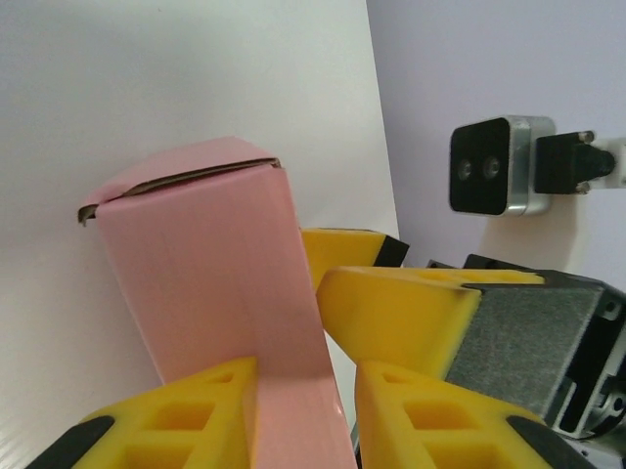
If I'm looking through this camera, how far away is the box at 206,255? Give it in m.
Answer:
I'd estimate 0.087 metres.
From where the camera sits, does the spot at pixel 15,176 lie nearer than the spot at pixel 278,186?
Answer:
Nope.
depth of the spot at pixel 118,234
Give it in m.
Answer:
Depth: 0.081 metres.
How much more depth does the spot at pixel 564,93 have than the spot at pixel 15,131? Give it in m.
Answer:
Just about 0.360 metres.
The spot at pixel 564,93 from the spot at pixel 422,414, distance? Give it in m.
Answer:
Roughly 0.560 metres.
Taking 0.03 metres as the threshold, is the spot at pixel 422,414 beyond it from the camera?
Answer:
Yep.
What's the distance from my viewpoint to the spot at pixel 249,373? Give it in m.
Answer:
That's 0.081 metres.
how far away is the box at 206,255 from the spot at pixel 15,176
Give it in m.
Answer:
Looks like 0.088 metres.
